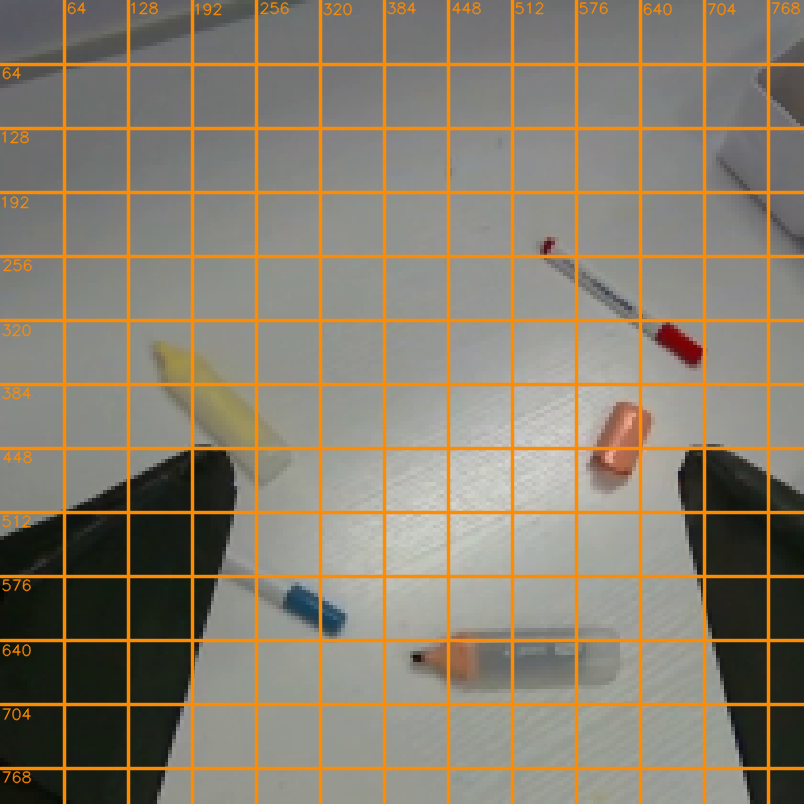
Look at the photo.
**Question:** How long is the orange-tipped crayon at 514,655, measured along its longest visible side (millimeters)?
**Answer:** Around 103 mm long.

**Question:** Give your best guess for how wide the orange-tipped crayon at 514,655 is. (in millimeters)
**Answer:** I'd put it at 28 mm.

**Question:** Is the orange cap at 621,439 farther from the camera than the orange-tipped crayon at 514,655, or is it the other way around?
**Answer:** The orange cap is farther.

